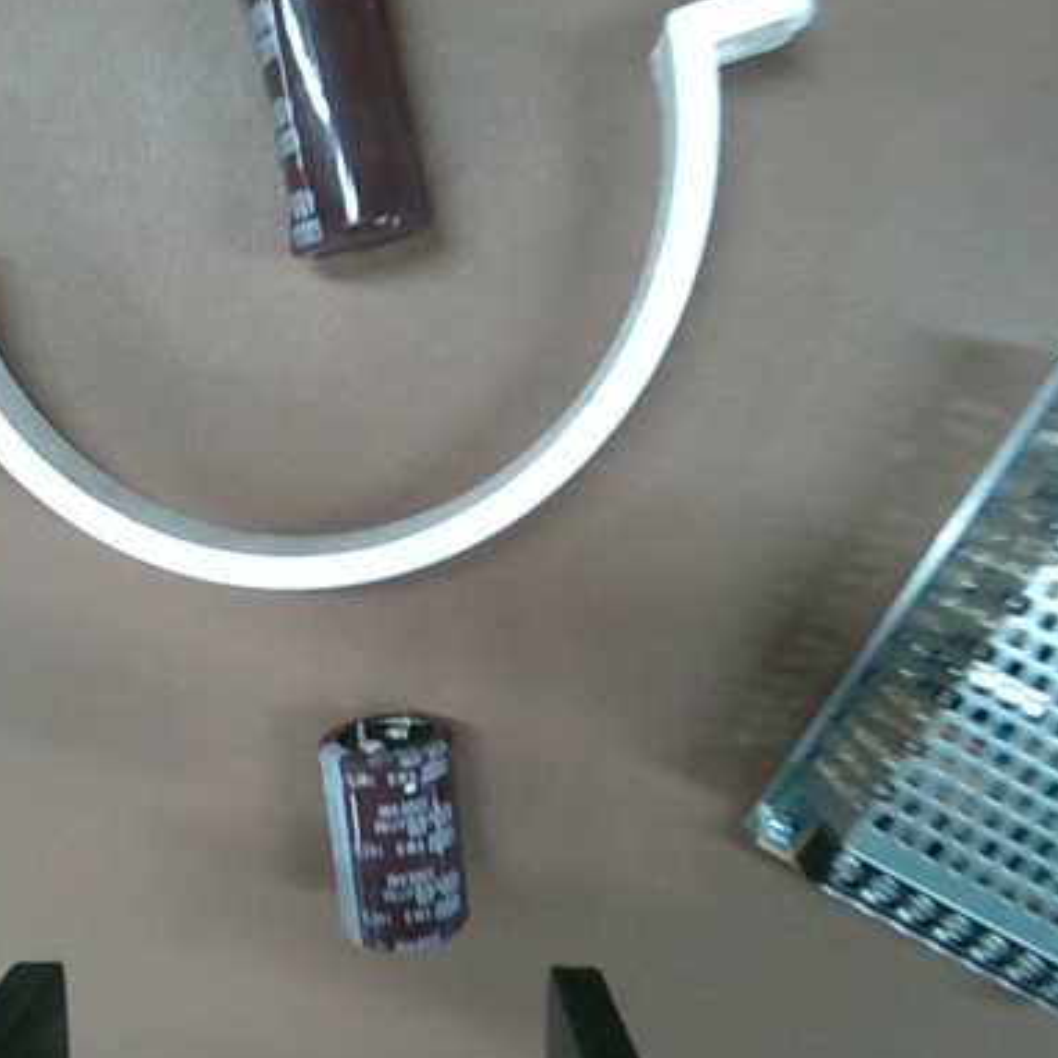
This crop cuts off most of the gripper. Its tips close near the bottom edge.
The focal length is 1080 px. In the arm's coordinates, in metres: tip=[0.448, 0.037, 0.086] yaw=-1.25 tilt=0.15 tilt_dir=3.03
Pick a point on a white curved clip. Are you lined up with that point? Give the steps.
White curved clip: pixel (746, 20)
Spot straight below the gripper: (345, 852)
Offset right in the image ≈ 0.076 m
Offset up in the image ≈ 0.161 m
Image right, in the arm's axes = (cos(yaw), sin(yaw)) = (cos(-1.25), sin(-1.25)) = (0.315, -0.949)
Image up, in the arm's axes = (-sin(yaw), cos(yaw)) = (0.949, 0.315)
Move = offset right × image right + offset up × image up = 0.076 × (0.315, -0.949) + 0.161 × (0.949, 0.315) = (0.177, -0.021) m
Target = tip + move = (0.448, 0.037) + (0.177, -0.021) = (0.625, 0.016) m
Length of the move = √(0.177² + (-0.021)²) = 0.178 m
Lined up (within 0.02 m)? 0.178 ≥ 0.02, so no
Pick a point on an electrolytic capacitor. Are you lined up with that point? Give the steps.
Electrolytic capacitor: pixel (383, 765)
Spot straight below the gripper: (345, 852)
Offset right in the image ≈ 0.009 m
Offset up in the image ≈ 0.020 m
Image right, in the arm's axes = (cos(yaw), sin(yaw)) = (cos(-1.25), sin(-1.25)) = (0.315, -0.949)
Image up, in the arm's axes = (-sin(yaw), cos(yaw)) = (0.949, 0.315)
Move = offset right × image right + offset up × image up = 0.009 × (0.315, -0.949) + 0.020 × (0.949, 0.315) = (0.022, -0.002) m
Target = tip + move = (0.448, 0.037) + (0.022, -0.002) = (0.470, 0.035) m
Length of the move = √(0.022² + (-0.002)²) = 0.022 m
Lined up (within 0.02 m)? 0.022 ≥ 0.02, so no
